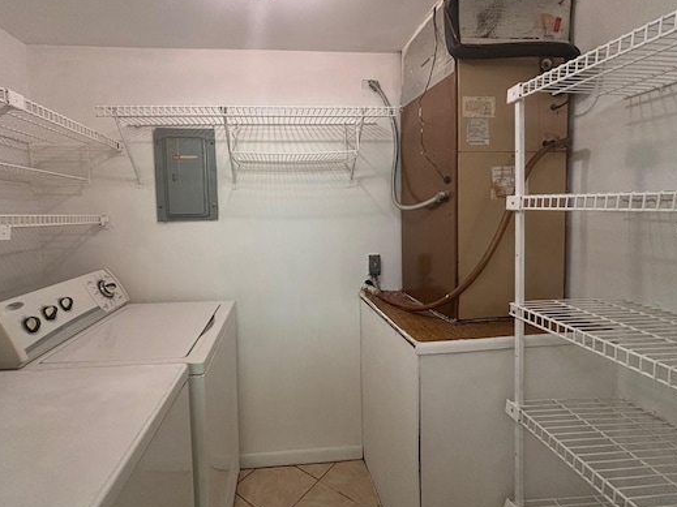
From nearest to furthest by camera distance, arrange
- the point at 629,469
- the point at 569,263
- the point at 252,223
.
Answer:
1. the point at 629,469
2. the point at 569,263
3. the point at 252,223

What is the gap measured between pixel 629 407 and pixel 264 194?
177 cm

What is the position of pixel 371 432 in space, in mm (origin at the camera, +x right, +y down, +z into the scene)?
(154, 940, 1757)

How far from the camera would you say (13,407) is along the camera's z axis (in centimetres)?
73

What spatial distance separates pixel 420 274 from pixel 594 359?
0.71m

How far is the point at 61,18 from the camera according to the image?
1.25 meters

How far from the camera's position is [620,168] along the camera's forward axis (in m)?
1.24

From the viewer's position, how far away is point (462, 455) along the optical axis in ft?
4.03

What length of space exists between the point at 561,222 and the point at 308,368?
146 centimetres

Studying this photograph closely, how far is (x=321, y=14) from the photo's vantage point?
4.52 feet

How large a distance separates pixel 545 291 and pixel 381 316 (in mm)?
711

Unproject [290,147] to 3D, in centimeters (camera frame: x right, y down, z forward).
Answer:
(-29, -61, 172)

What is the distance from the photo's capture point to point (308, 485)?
176cm

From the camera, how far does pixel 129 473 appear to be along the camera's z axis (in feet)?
1.96

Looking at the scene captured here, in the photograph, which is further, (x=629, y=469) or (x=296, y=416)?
(x=296, y=416)

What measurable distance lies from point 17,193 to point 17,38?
0.80 m

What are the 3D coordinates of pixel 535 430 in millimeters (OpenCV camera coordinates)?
(633, 575, 1143)

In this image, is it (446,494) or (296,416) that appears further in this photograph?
(296,416)

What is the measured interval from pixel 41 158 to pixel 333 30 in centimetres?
173

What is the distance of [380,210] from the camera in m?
1.87

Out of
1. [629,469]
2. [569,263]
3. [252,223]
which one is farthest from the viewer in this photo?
[252,223]

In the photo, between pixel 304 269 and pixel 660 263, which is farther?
pixel 304 269

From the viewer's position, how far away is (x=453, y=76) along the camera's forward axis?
1285 millimetres
